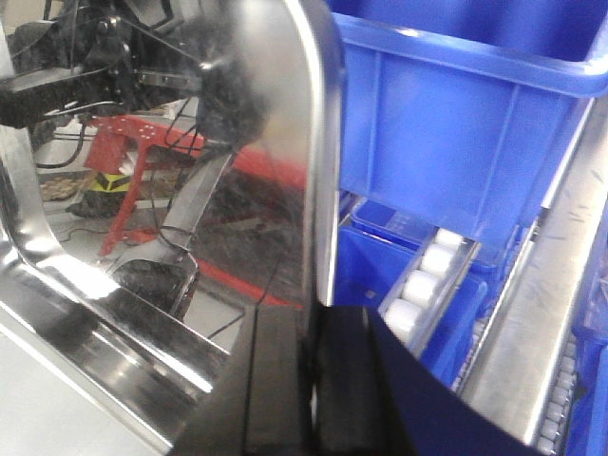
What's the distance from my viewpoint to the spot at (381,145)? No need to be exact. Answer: about 40cm
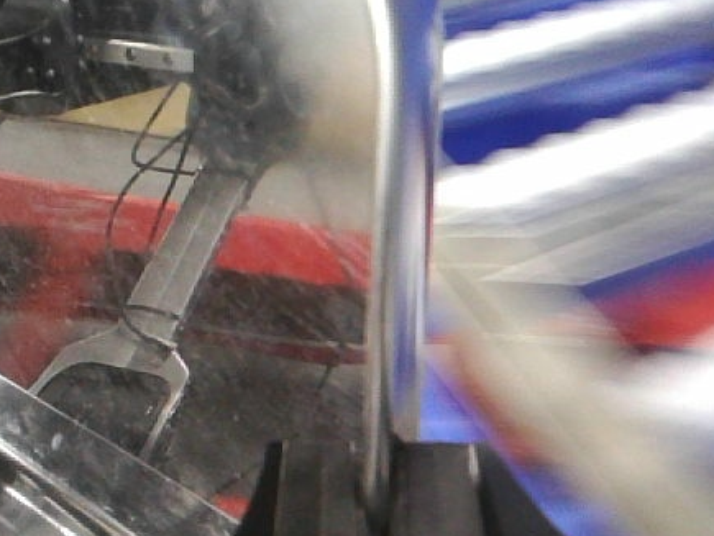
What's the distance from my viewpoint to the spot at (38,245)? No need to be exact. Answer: about 20cm
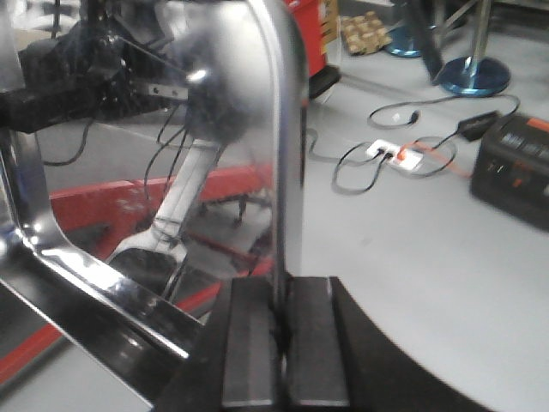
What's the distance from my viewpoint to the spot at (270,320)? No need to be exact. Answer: about 10cm
